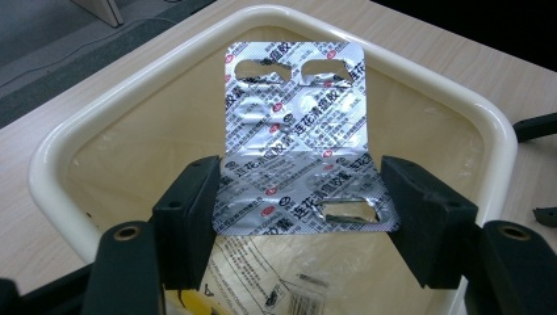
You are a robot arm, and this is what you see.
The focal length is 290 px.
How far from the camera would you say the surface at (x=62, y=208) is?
~3.8 in
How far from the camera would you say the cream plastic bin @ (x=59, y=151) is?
~4.3 in
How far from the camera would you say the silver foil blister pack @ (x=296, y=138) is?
~3.7 in
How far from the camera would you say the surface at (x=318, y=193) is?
~3.2 in
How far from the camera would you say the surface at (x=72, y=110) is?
~12.6 in
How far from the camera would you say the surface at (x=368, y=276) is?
~8.8 in
